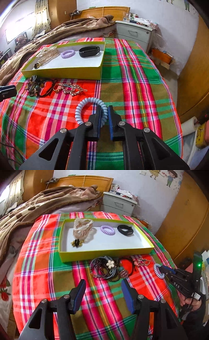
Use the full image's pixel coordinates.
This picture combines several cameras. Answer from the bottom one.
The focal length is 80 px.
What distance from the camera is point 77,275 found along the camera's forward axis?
154 millimetres

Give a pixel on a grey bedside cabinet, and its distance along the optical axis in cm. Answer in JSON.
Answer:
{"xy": [118, 202], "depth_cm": 73.0}

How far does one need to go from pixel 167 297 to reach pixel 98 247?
0.254 m

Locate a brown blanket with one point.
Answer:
(39, 204)

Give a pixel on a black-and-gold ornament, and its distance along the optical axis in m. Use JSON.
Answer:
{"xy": [77, 243], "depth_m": 0.191}

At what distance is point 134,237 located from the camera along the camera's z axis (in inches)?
11.31

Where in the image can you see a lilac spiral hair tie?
[107,230]

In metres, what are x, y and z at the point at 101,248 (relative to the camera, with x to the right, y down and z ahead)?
(-0.005, -0.030, 0.211)

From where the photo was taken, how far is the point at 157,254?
266mm

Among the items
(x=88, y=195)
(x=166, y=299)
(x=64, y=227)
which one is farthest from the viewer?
(x=88, y=195)

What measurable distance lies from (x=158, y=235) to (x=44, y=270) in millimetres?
1558

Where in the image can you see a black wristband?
(125, 230)

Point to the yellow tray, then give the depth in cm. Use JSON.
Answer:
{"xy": [104, 254], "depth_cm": 17.8}

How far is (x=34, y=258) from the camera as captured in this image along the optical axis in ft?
0.476

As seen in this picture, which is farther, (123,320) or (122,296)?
(122,296)

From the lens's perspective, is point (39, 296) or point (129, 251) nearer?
point (39, 296)

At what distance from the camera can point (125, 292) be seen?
9.5 cm

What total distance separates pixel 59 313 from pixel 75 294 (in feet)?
0.101

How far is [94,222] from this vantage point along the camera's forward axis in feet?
0.854

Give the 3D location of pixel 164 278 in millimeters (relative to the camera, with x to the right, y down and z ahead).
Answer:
(203, 61, 204)

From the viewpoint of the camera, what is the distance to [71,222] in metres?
0.233

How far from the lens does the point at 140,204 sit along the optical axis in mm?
978

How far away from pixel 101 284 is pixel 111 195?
3.052ft
